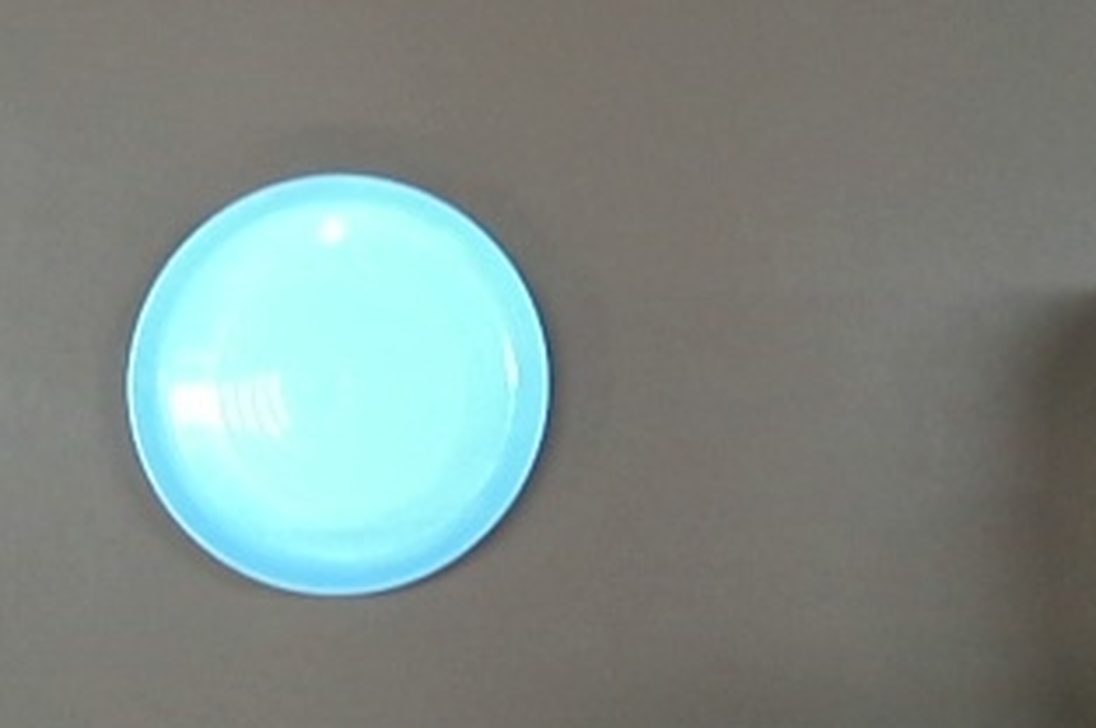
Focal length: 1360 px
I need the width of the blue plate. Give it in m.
about 0.184 m
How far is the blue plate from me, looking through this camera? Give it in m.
about 0.614 m
